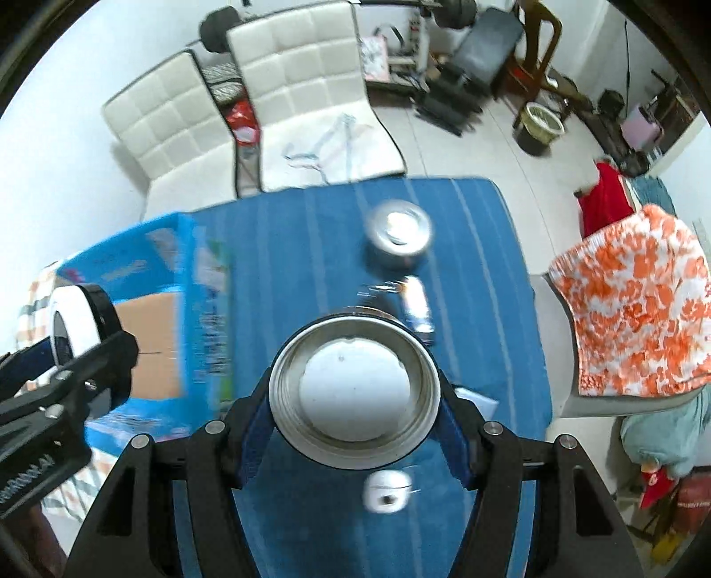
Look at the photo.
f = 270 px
[request] What is the distance between the round metal tin at 353,391 and the surface at 439,523, measured point to point? Reply in plain English.
[reply] Looks like 12in.
[request] Estimate how far the surface at 525,173 lies from the small white jar at 387,491 in the physical scene. Reply in plain English.
[reply] The distance is about 62in.
[request] Calculate the distance from the surface at 556,225 to the surface at 268,92. Reply in plain English.
[reply] Somewhere around 55in.
[request] does the camera sit more than 1.8in from the round metal tin at 353,391
Yes or no?
[reply] yes
[request] What's the length of the vector from the surface at 441,427 to the surface at 530,148? Reply in plain English.
[reply] Estimated: 68in.
